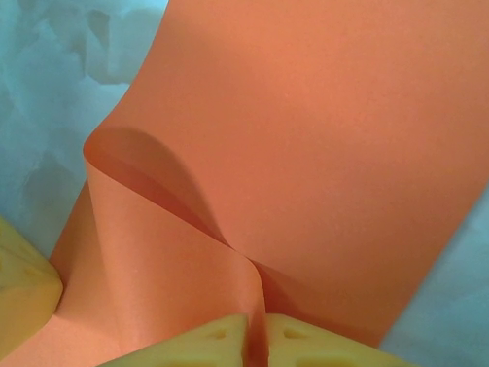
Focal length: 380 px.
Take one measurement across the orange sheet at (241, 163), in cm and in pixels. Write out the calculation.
Physical size ≈ 9.3 cm
Opposite edges: (121, 101), (432, 263)
Size in the image = √((432 − 121)² + (263 − 101)²) = 351 px
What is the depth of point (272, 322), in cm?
8.3
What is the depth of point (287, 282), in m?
0.093
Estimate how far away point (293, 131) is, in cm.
9.3
